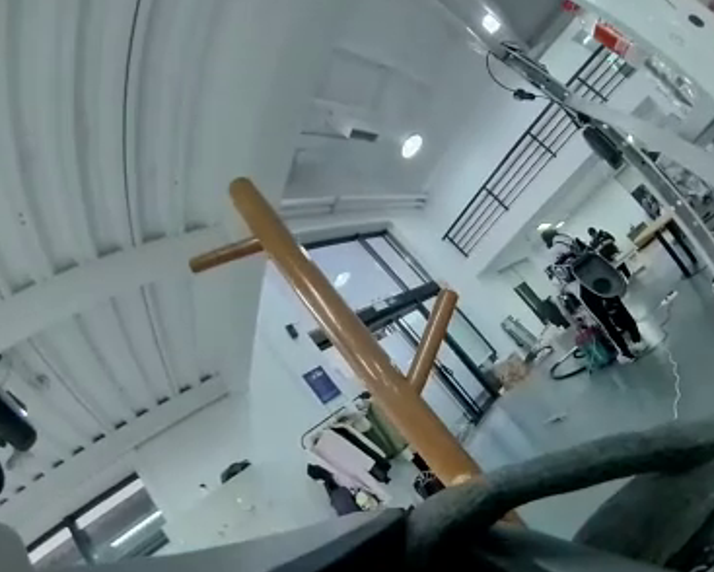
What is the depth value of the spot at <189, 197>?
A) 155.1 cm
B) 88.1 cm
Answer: A) 155.1 cm
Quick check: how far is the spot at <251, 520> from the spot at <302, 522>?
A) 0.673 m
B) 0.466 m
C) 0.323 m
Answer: B) 0.466 m
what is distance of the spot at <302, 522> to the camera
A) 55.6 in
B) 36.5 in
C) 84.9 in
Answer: C) 84.9 in
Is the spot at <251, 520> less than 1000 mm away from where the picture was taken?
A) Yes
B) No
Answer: B) No
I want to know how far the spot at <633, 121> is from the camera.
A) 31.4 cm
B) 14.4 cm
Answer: A) 31.4 cm
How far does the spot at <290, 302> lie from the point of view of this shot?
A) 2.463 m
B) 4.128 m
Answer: B) 4.128 m
